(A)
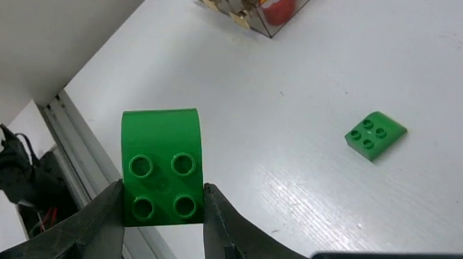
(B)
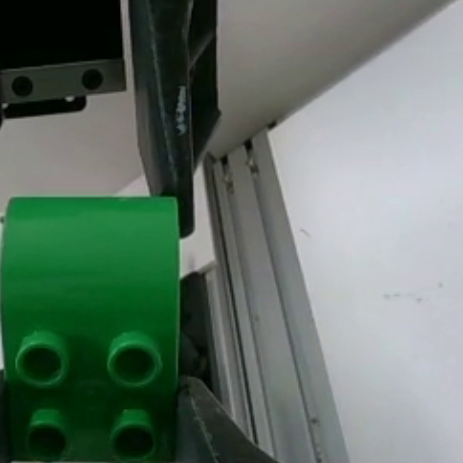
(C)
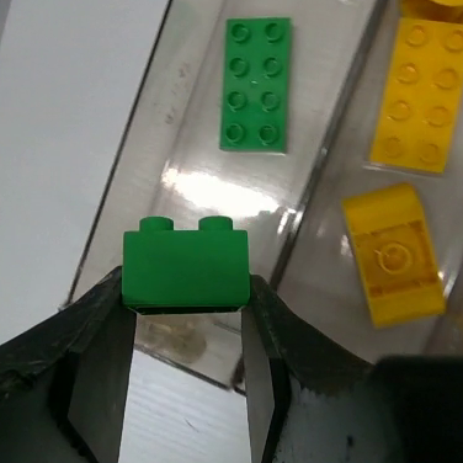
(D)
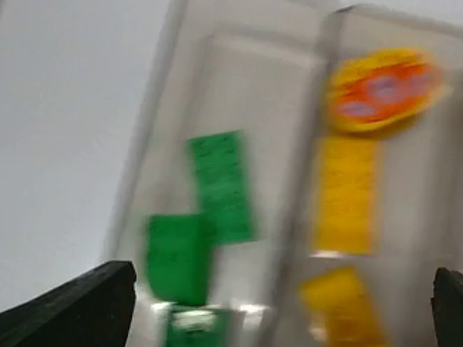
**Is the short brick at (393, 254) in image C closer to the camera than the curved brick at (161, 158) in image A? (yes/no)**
no

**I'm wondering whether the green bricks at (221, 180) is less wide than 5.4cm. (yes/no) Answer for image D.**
yes

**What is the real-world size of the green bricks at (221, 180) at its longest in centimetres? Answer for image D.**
6.4cm

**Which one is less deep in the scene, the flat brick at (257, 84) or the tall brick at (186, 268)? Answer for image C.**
the tall brick

